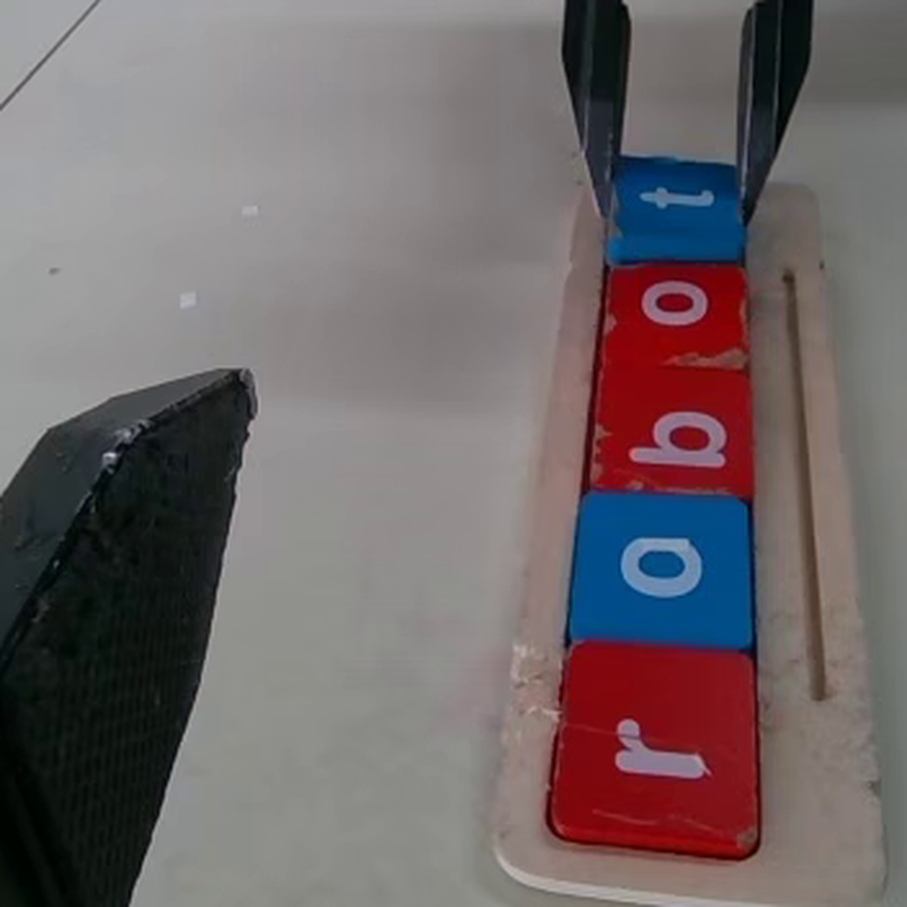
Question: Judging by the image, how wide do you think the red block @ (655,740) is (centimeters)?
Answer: Roughly 3.1 centimeters.

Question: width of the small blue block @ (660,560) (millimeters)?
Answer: My estimate is 31 millimeters.

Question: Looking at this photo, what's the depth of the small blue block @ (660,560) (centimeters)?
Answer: Around 18.2 centimeters.

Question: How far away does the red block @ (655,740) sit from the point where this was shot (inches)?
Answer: Somewhere near 6.3 inches.

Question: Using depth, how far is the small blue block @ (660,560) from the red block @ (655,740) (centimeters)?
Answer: Close to 3.3 centimeters.

